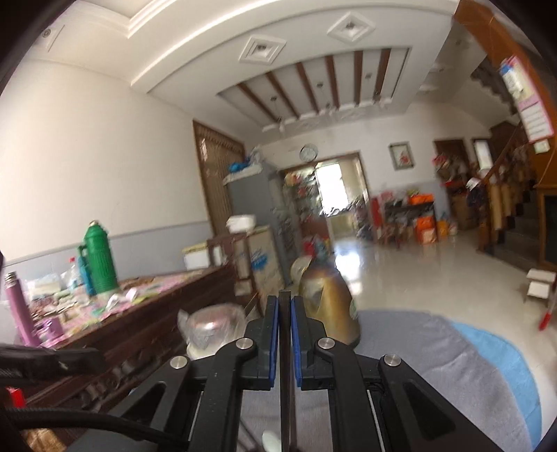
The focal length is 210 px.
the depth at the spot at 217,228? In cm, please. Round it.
265 centimeters.
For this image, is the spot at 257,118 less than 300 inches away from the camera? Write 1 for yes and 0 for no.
1
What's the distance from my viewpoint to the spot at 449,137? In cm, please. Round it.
323 centimeters.
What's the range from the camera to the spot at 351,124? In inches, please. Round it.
153 inches.
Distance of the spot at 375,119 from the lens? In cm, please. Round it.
372 centimeters.
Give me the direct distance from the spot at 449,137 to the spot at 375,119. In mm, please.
1840 millimeters.
